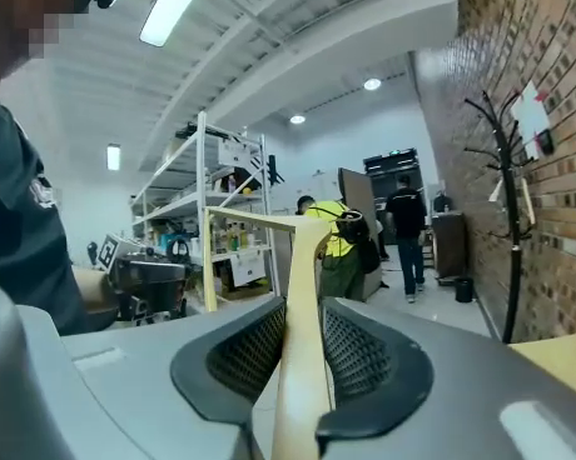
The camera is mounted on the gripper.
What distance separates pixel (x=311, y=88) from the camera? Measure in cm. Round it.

153 cm.

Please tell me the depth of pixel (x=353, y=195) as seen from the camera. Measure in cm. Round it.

234 cm.

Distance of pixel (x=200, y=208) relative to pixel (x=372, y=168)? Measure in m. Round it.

6.37 m.

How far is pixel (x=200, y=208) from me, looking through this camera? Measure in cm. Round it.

113 cm.

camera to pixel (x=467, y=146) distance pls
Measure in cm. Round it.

141 cm.

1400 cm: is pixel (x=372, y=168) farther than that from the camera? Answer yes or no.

No.

